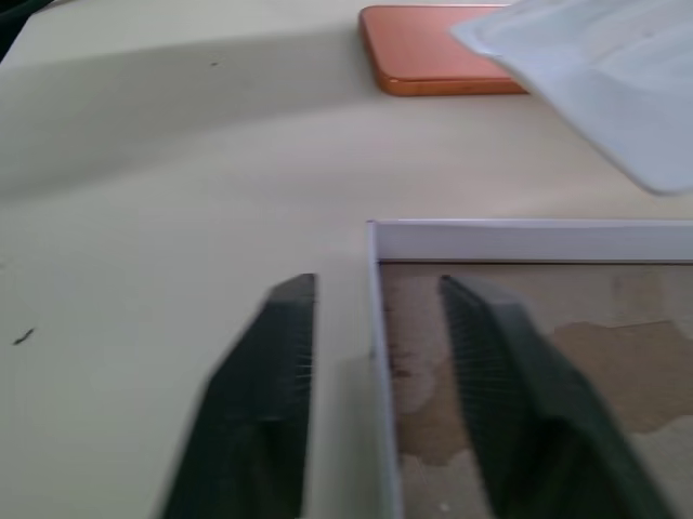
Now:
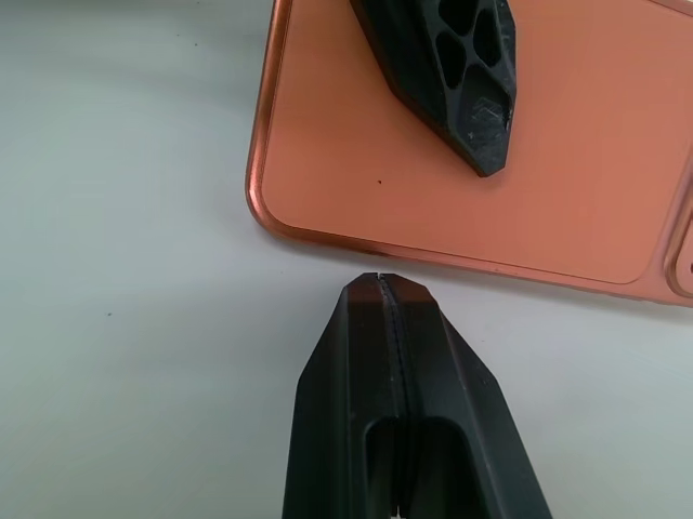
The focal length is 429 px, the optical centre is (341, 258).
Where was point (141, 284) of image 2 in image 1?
[307, 117]
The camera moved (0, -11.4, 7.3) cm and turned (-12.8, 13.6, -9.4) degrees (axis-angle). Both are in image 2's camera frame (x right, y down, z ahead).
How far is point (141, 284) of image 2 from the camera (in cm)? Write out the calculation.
Match in image 1: (307, 117)
Lens distortion: small
Corrected for the turn = (307, 117) rotated by (12.8, -13.6, 9.4) degrees = (227, -23)
Parallax in y = -23 - 284 = -307 px
Pixels from centre = -23 - 258 = -281 px
Depth = (focal length * move down - pixels from centre * move ahead) / parallax = (429 * (-11.4) - (-281) * 7.3) / (-307) = (-4890.6 - (-2051.3)) / (-307) = -2839.3 / (-307) = 9.2 cm
